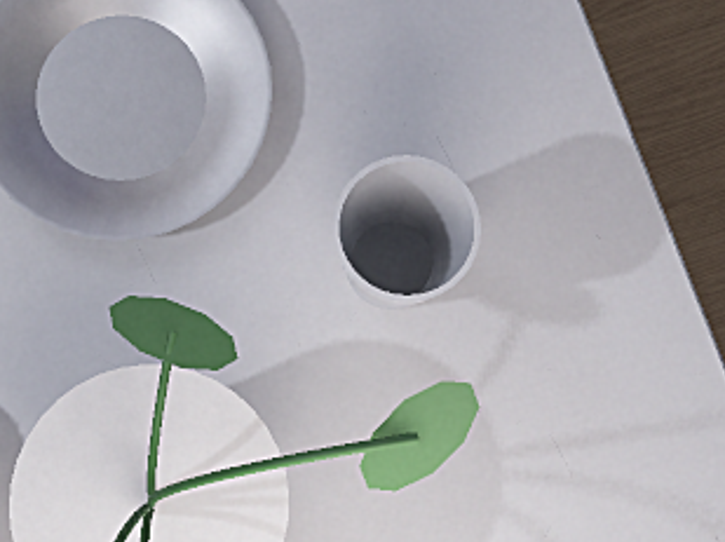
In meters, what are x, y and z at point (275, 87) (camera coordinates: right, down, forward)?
(-0.046, -0.096, 0.946)

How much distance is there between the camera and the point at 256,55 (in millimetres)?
929

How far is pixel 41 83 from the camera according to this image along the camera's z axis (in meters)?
0.936

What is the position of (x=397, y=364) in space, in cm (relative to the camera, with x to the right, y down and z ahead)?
(1.8, 4.8, 92.7)

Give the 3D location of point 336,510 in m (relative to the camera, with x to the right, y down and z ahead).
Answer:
(-0.013, 0.122, 0.914)

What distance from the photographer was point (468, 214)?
843 millimetres

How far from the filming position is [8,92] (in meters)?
0.927

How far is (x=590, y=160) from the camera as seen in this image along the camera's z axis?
3.114 feet

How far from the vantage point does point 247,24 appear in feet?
3.053

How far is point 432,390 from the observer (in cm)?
59.4

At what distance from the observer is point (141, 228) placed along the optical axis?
91.2cm

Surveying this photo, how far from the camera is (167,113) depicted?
0.937 metres
